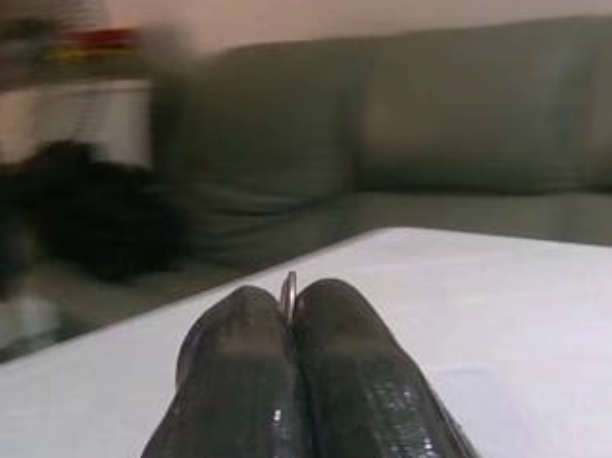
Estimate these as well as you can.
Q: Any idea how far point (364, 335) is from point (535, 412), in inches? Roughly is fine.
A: 13 inches
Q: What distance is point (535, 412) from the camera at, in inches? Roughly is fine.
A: 15 inches
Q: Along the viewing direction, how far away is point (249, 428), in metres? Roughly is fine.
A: 0.06 metres
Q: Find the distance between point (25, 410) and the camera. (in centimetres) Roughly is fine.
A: 41 centimetres
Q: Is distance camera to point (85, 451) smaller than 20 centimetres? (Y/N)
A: N
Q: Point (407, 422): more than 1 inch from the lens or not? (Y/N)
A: Y
